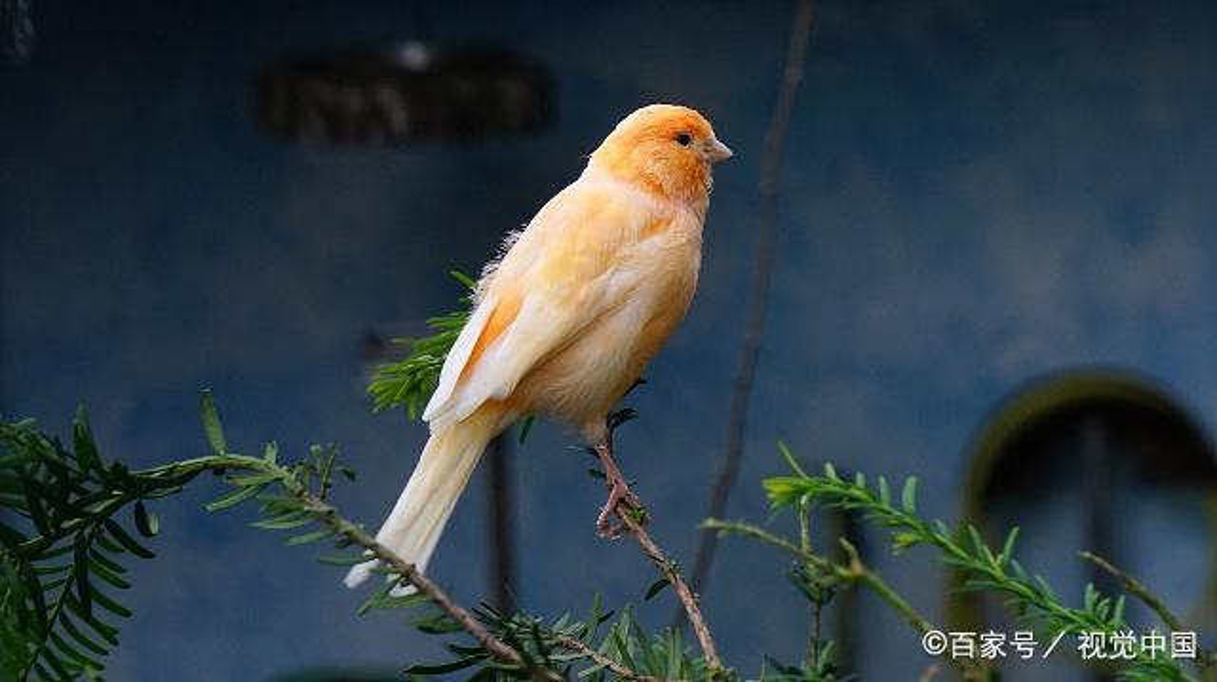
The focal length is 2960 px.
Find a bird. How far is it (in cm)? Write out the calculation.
Pixel: (567, 314)
Opposite edges: (358, 584), (704, 120)
Span in the image = √((704 − 358)² + (584 − 120)²) = 579 px
Actual span ≈ 13.0 cm
Distance = focal length × actual span ÷ span in the image = 2960 × 13.0 ÷ 579 = 66.5 cm
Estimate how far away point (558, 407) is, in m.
0.66
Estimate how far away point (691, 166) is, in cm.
69.4
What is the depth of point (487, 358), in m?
0.64
